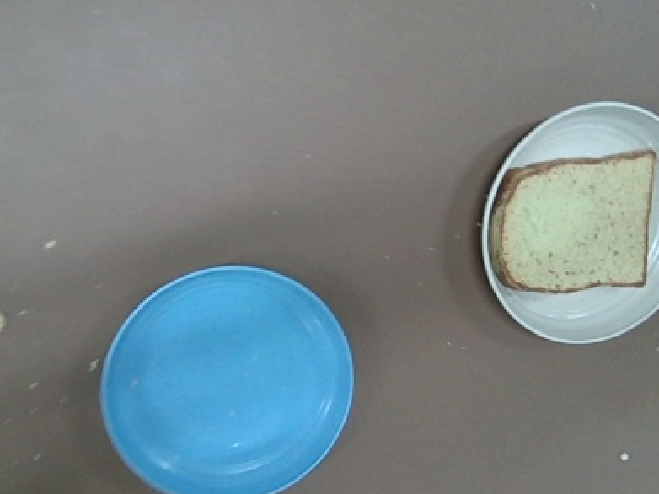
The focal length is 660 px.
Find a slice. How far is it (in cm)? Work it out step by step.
Position in the image: (572, 214)
Edge pixels: (569, 158), (581, 289)
Span in the image = √((581 − 569)² + (289 − 158)²) = 132 px
Actual span ≈ 11.0 cm
Distance = focal length × actual span / span in the image = 660 × 11.0 / 132 = 55.0 cm
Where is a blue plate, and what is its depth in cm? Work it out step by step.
Position in the image: (228, 373)
Edge pixels: (138, 475), (315, 297)
Span in the image = √((315 − 138)² + (475 − 297)²) = 251 px
Actual span ≈ 19.9 cm
Distance = focal length × actual span / span in the image = 660 × 19.9 / 251 = 52.3 cm
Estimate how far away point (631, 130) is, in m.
0.54
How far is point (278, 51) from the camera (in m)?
0.49
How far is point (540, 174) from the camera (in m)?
0.52
